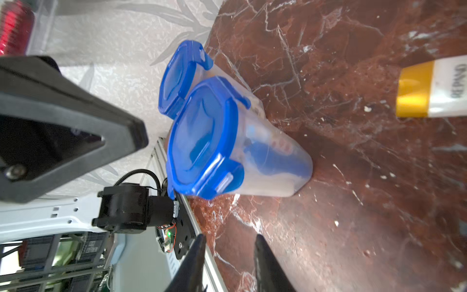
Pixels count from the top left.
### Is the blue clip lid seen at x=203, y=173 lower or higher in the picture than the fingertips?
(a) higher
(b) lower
a

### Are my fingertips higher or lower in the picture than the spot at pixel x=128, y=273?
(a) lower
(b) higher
b

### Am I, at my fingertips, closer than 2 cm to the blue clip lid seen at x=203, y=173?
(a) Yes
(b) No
b

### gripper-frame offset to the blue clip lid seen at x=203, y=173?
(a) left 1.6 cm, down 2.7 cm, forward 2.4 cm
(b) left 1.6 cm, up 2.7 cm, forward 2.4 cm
b

